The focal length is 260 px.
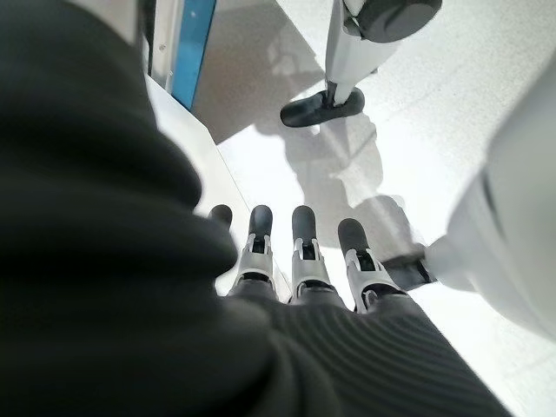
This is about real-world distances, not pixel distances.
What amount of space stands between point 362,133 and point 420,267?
274 millimetres

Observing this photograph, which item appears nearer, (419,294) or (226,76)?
(419,294)

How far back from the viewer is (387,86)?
528 millimetres

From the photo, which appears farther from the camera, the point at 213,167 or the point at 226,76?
the point at 226,76

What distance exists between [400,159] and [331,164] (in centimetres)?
12.9

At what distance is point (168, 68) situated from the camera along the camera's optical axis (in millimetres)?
376

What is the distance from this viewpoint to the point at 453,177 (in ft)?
1.52

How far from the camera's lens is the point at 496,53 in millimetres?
499

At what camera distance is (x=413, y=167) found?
0.48 m

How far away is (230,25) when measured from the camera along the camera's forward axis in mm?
647

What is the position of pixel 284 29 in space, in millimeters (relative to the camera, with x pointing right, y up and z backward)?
(68, 440, -612)

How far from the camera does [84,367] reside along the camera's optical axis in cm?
4.1

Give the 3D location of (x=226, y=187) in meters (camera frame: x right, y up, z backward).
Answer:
(-0.052, 0.045, -0.448)

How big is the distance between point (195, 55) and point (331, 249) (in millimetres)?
396

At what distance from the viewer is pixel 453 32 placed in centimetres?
52.7

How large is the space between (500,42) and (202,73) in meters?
0.64

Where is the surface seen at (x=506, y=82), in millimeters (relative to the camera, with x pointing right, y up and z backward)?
(485, 252, -481)

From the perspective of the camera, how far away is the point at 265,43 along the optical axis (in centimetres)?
61.5

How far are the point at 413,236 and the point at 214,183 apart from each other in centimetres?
36.4

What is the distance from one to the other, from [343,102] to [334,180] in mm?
154
